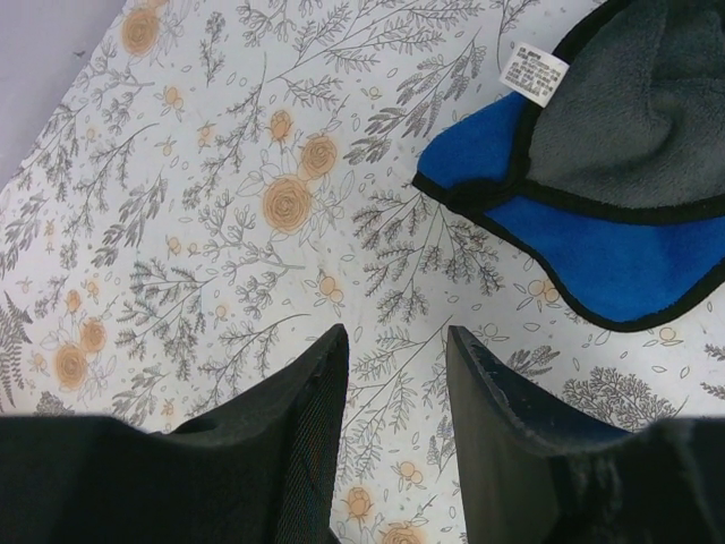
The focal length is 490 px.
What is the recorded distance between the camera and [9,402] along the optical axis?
0.484m

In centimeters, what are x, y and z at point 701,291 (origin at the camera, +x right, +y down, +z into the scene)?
(17.0, 1.0, 23.0)

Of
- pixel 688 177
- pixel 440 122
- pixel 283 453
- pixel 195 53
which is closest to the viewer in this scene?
pixel 283 453

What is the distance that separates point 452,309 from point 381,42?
17.6 cm

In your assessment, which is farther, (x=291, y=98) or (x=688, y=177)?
(x=291, y=98)

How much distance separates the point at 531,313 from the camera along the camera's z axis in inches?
10.82

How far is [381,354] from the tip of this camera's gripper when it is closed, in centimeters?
17.1

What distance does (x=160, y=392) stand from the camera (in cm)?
40.0

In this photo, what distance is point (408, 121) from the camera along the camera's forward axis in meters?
0.307

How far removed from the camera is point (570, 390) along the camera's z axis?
26.6 cm

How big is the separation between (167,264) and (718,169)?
1.200 ft

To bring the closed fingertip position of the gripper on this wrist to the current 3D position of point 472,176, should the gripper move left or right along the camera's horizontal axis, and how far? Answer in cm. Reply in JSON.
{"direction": "right", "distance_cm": 4.9}

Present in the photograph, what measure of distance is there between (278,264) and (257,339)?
5.6 cm

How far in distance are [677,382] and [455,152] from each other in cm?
16.9

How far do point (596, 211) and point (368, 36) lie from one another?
0.186 m

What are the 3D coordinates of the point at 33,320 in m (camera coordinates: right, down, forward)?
(-0.299, 0.044, 0.467)

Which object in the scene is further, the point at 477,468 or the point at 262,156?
the point at 262,156

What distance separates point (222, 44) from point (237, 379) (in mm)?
246

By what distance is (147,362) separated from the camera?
0.406 m

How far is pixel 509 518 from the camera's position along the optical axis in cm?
6.4

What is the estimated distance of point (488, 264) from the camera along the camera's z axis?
0.285 metres

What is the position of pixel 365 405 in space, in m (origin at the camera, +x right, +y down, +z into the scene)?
(0.003, 0.087, 0.321)

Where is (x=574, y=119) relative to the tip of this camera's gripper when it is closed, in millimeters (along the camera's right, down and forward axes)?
(84, -88, 64)

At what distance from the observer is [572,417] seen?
0.077m

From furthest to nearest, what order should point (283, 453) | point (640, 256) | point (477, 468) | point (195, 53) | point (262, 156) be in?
point (195, 53), point (262, 156), point (640, 256), point (477, 468), point (283, 453)

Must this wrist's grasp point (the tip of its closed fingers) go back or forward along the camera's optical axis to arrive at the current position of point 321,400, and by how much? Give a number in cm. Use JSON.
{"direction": "back", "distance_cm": 5.1}

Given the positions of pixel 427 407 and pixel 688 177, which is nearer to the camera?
pixel 688 177
